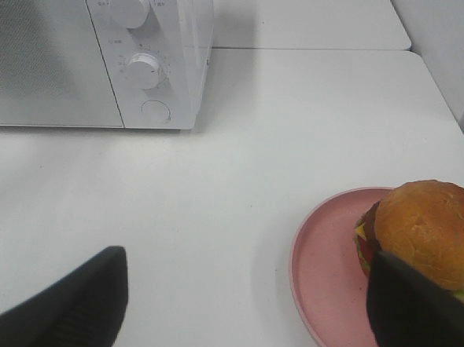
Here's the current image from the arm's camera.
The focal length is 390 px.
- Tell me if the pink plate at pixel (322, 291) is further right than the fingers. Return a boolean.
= True
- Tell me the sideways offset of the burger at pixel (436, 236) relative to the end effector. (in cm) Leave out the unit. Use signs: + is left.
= -14.4
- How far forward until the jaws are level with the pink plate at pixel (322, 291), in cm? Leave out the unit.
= 19.2
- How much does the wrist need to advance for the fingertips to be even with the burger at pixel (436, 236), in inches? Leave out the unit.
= 6.3
